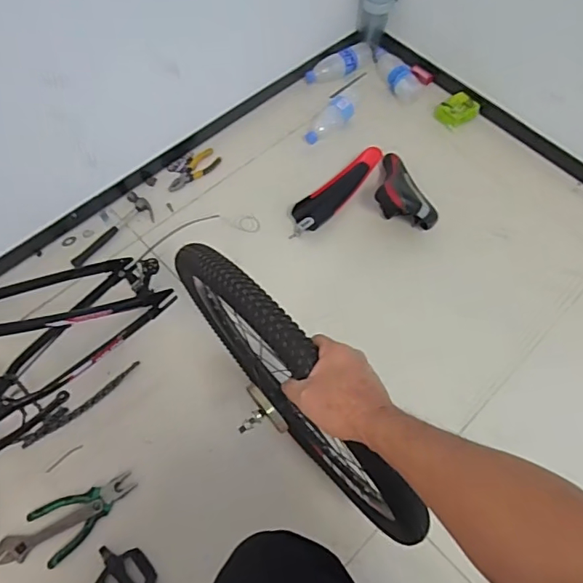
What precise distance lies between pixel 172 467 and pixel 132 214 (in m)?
0.58

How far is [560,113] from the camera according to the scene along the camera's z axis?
1.30 m

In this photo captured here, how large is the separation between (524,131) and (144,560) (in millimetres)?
1331

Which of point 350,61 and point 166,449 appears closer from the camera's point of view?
point 166,449

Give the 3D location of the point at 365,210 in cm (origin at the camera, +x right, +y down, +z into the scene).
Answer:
(17.7, -19.6, 124.6)

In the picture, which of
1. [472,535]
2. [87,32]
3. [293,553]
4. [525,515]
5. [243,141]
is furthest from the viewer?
[243,141]

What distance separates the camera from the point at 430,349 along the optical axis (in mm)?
1219

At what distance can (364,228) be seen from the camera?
1240mm

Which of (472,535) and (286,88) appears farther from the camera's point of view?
(286,88)

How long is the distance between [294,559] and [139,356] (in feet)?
2.13

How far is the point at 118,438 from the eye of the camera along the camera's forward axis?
1.01 m

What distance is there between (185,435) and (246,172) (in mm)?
653

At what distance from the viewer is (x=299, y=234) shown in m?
1.22

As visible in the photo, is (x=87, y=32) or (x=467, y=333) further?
(x=467, y=333)

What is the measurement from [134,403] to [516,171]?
3.459 ft

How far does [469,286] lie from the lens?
4.081 feet

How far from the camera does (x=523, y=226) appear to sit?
4.131 ft

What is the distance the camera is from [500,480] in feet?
1.14

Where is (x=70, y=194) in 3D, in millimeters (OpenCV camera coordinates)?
(-494, -217, 1134)

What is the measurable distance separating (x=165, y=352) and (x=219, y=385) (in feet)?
0.44

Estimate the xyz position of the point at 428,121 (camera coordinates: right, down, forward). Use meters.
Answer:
(0.364, -0.453, 1.376)

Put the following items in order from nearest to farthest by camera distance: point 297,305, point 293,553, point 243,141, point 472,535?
point 472,535, point 293,553, point 297,305, point 243,141

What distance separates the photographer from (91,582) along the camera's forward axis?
2.876 ft
